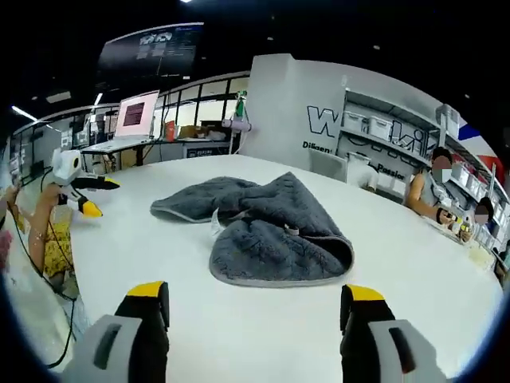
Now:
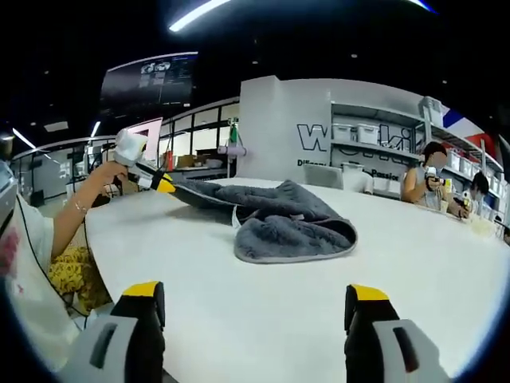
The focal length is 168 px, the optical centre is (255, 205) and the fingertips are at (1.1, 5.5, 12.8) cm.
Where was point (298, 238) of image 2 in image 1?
[284, 256]
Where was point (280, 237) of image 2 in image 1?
[262, 253]
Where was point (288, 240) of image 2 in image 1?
[271, 257]
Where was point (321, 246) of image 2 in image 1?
[308, 268]
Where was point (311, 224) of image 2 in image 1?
[303, 239]
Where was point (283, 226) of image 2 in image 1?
[269, 238]
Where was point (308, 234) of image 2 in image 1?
[297, 251]
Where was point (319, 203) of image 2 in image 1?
[320, 212]
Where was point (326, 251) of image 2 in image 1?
[312, 276]
